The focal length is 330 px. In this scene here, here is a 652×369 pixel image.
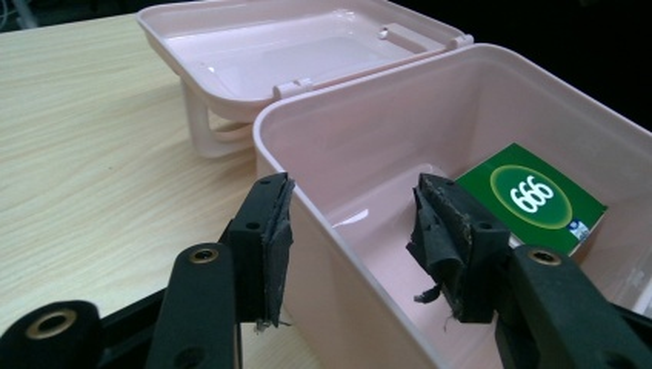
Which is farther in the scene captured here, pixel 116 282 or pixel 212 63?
pixel 212 63

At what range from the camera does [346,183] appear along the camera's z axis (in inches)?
10.08

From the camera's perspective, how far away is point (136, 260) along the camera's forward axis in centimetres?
22.6

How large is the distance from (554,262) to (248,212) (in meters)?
0.07

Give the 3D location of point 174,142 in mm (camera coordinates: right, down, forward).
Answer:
(-137, -38, 300)

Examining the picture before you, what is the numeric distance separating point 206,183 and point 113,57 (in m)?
0.21

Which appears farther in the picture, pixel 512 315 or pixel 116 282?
pixel 116 282

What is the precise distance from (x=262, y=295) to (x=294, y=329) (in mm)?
154

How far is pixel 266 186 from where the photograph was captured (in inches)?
3.77

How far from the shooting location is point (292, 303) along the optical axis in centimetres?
19.9

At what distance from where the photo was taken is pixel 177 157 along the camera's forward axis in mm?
290

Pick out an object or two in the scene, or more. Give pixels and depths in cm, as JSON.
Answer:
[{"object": "open pale pink plastic box", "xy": [346, 254], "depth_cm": 9.4}, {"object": "light wooden table", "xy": [85, 154], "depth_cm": 27.5}]

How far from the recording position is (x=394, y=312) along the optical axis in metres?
0.09

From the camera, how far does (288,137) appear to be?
0.18 metres

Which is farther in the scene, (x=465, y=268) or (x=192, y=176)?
(x=192, y=176)

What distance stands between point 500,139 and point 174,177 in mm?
267

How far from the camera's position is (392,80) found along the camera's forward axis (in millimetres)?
206

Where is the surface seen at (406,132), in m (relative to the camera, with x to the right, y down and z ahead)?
(0.062, -0.040, 0.258)
